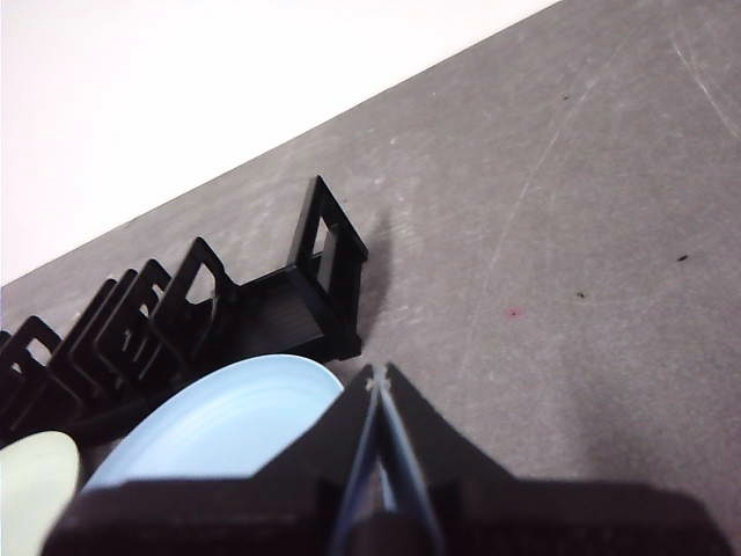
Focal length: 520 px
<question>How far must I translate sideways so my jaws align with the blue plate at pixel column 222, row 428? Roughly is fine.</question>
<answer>Looks like 4 inches left.</answer>
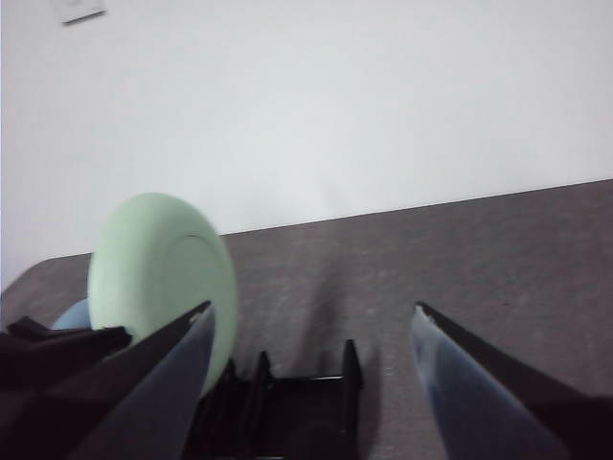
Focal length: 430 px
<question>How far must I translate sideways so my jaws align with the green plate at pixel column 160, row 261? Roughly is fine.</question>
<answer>Looks like 5 inches left.</answer>
